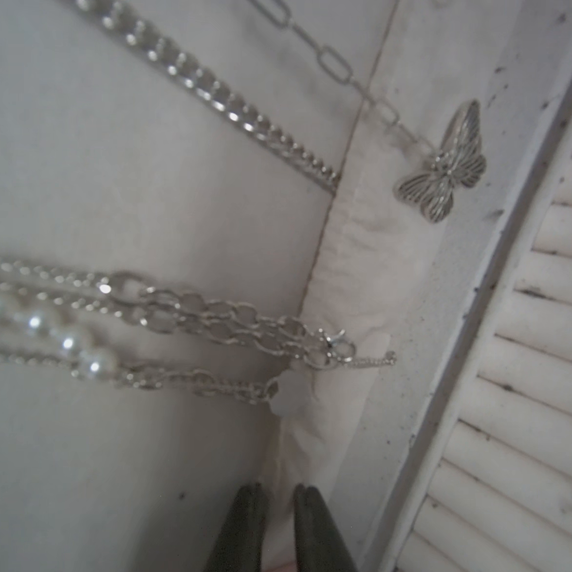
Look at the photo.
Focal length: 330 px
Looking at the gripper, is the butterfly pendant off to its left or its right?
Right!
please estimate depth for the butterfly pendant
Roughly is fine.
About 9 centimetres from the camera.
